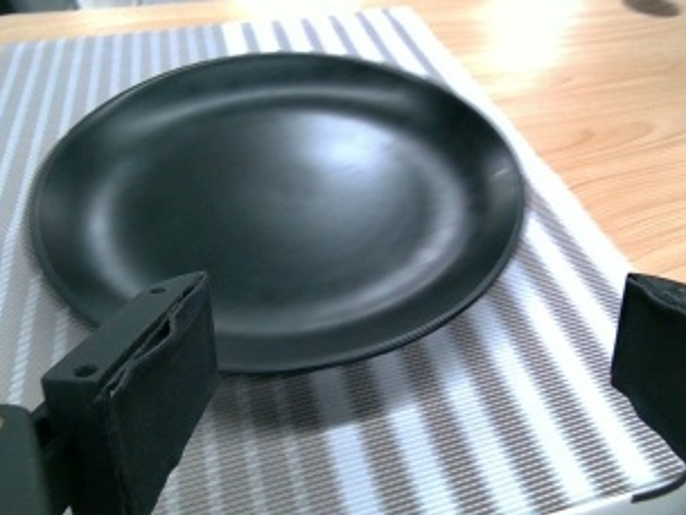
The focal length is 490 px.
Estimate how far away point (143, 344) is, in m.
0.069
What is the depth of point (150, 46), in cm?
34.6
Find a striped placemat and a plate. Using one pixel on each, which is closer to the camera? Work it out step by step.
Striped placemat: at (441, 441), depth: about 16.5 cm
Plate: at (301, 175), depth: about 24.4 cm
Depths: 16.5 < 24.4
Closer to the camera: striped placemat
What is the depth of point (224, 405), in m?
0.170
